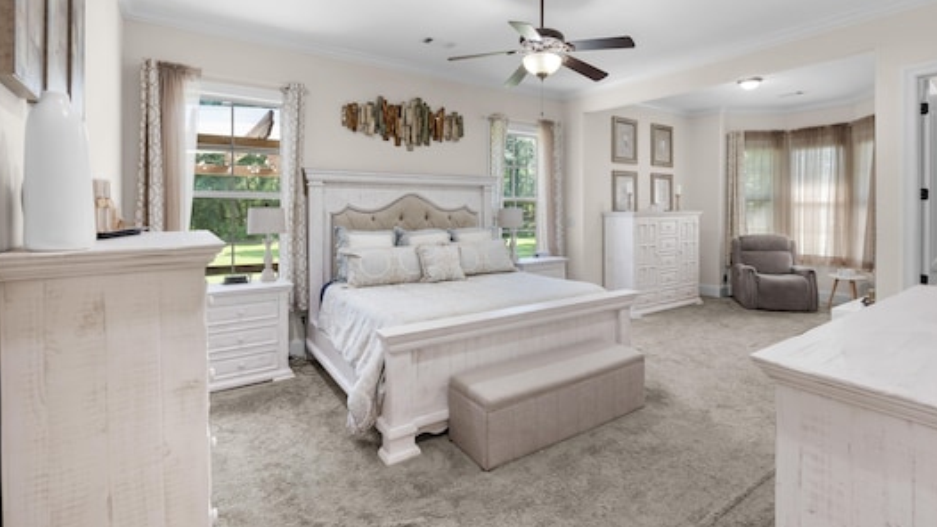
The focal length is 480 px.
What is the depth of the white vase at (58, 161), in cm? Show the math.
Edge pixels: (55, 91), (60, 250)
Physical span ≈ 34.1 cm
Apparent span = √((60 - 55)² + (250 - 91)²) = 159 px
Depth = focal length × physical span / apparent span = 480 × 34.1 / 159 = 102.9 cm
